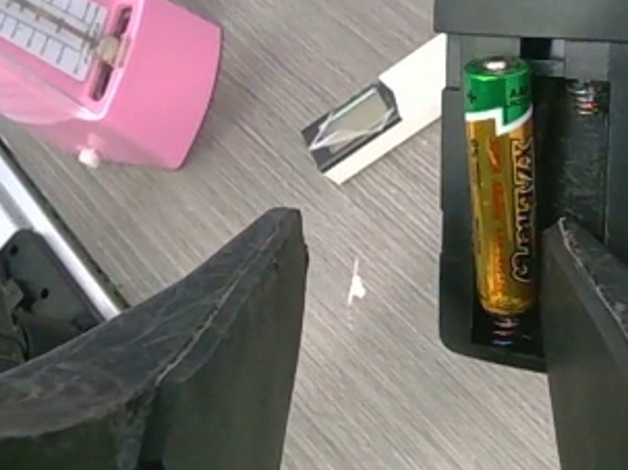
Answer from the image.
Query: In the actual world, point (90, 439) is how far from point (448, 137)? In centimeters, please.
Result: It's about 9.2 centimeters.
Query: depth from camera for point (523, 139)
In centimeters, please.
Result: That's 13.4 centimeters.
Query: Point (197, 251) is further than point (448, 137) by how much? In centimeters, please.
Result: That's about 37.8 centimeters.
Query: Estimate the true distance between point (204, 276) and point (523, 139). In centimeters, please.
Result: Roughly 5.2 centimeters.
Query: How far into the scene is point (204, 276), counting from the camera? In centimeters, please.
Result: 11.8 centimeters, roughly.
